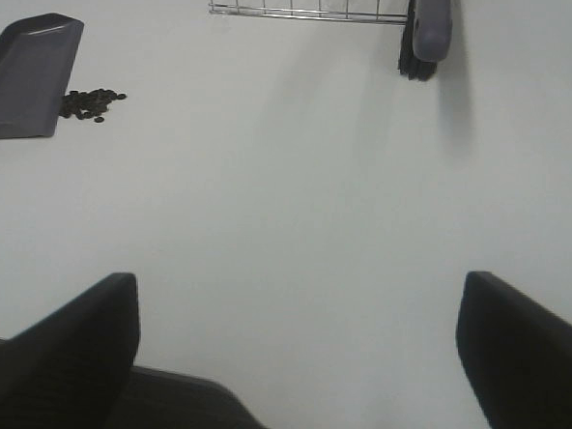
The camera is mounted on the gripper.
gripper line to the brush at 426,19, vertical (wrist cam): up: 5.5 centimetres
fingertip advance needed to reach the brush at 426,19: 27.7 centimetres
the brush at 426,19 horizontal side vs hand: right
